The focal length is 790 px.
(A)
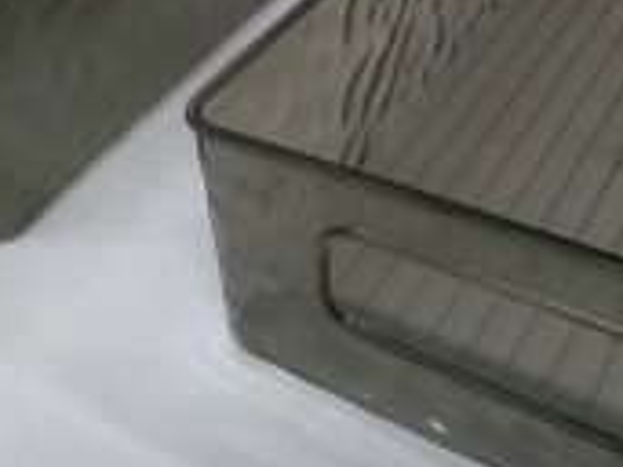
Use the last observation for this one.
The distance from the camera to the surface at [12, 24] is 22.4 centimeters.
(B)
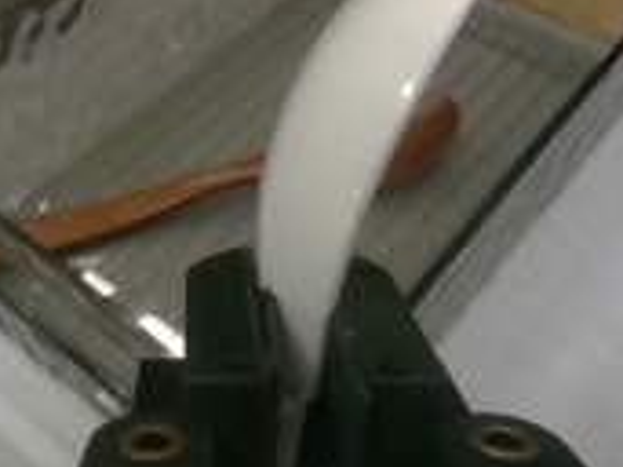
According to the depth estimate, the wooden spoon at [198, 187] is 27.8 centimeters from the camera.
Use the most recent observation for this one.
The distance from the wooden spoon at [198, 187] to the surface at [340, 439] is 20.6 centimeters.
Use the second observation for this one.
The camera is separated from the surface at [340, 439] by 8.0 centimeters.
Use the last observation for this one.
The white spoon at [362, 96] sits 9.6 centimeters from the camera.
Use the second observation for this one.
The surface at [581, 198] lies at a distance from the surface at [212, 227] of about 13.7 centimeters.
